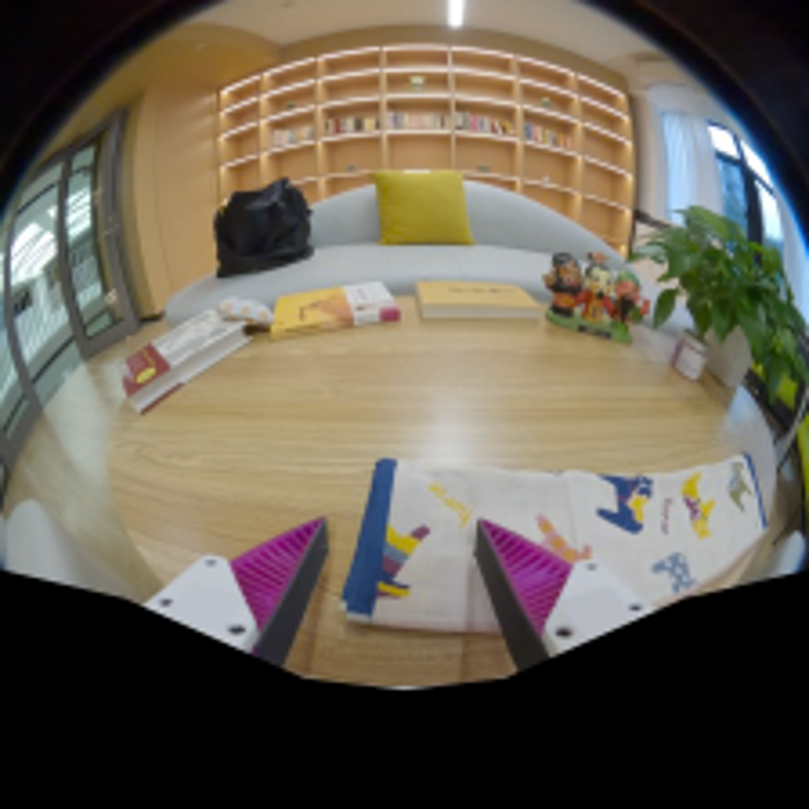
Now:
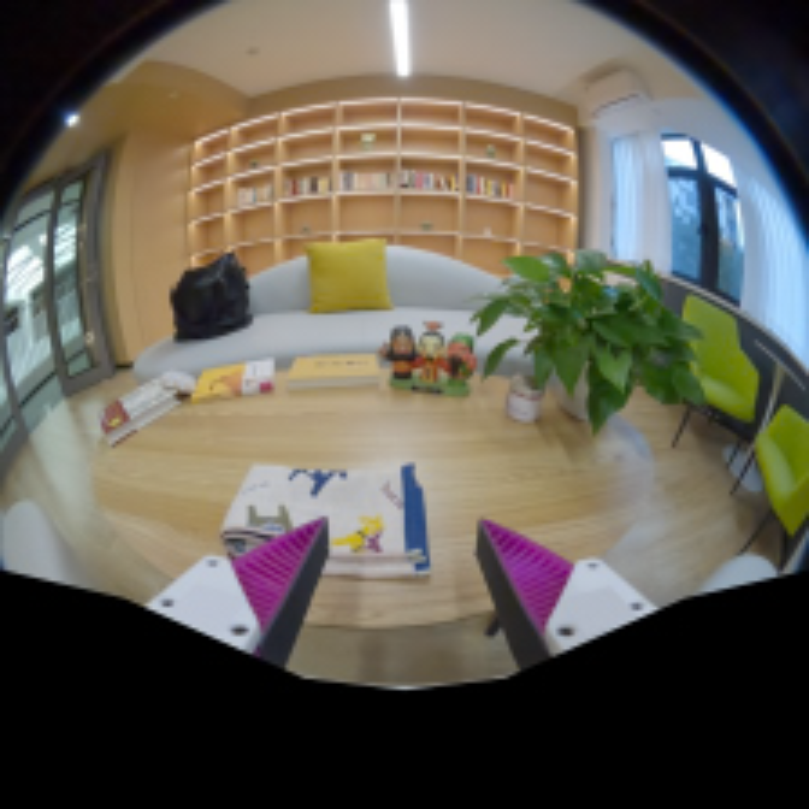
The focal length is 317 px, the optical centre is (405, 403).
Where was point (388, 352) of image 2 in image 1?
[554, 281]
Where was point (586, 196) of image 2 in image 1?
[642, 158]
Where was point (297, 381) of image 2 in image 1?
[433, 308]
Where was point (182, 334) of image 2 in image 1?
[226, 269]
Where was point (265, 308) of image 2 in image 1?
[325, 240]
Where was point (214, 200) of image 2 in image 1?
[247, 143]
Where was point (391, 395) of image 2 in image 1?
[561, 334]
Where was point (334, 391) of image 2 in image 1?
[488, 324]
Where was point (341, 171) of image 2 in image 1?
[389, 111]
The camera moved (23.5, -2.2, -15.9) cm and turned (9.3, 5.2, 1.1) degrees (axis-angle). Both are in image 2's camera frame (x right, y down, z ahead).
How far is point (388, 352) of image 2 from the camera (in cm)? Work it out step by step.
Same point in image 1: (554, 281)
Lens distortion: too large to triangulate
Depth: about 65.9 cm
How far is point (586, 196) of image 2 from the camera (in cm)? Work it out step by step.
Same point in image 1: (642, 158)
Lens distortion: too large to triangulate
Depth: about 218.5 cm
